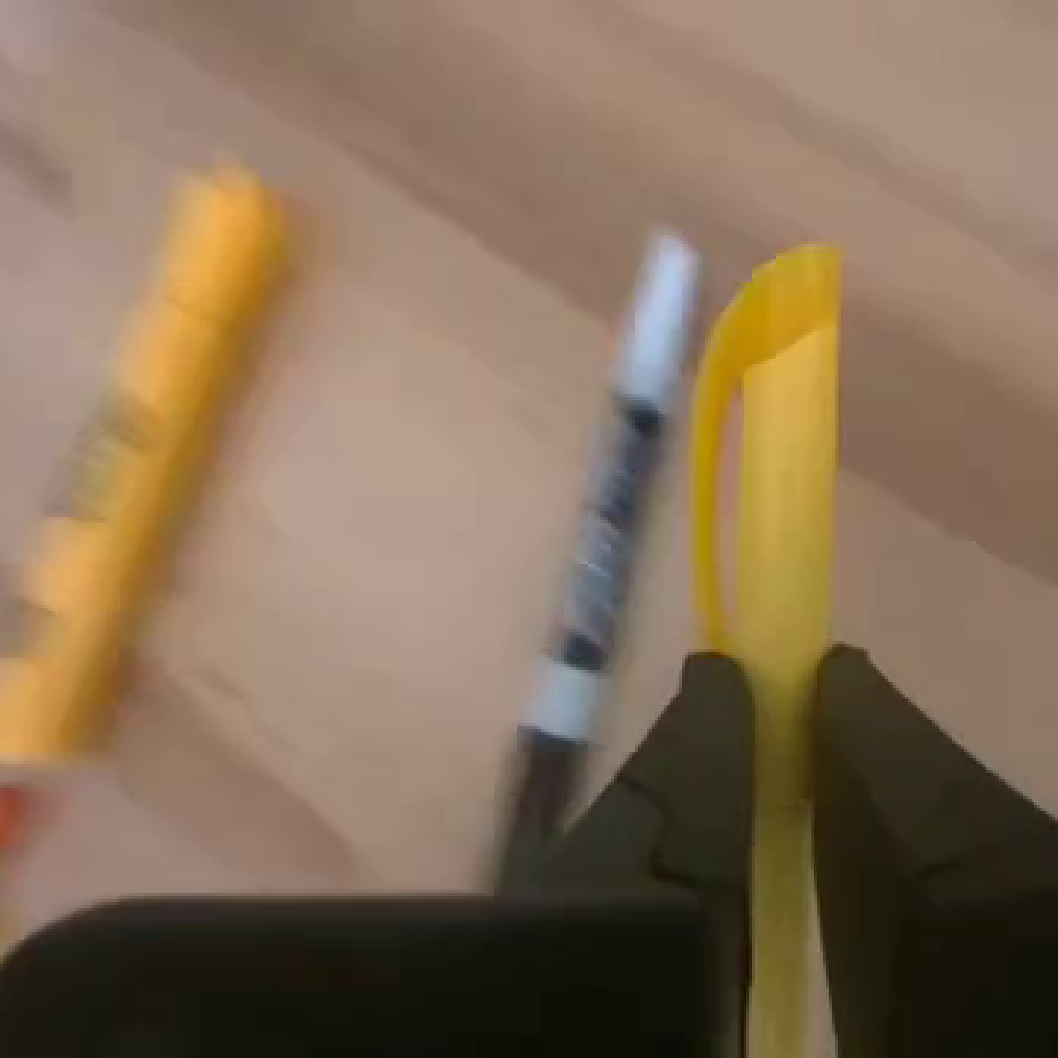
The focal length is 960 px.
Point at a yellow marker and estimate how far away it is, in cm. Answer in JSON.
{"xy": [45, 689], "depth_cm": 18.1}
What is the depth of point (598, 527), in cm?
17.8
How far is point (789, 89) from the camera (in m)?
0.18
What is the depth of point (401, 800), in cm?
18.1
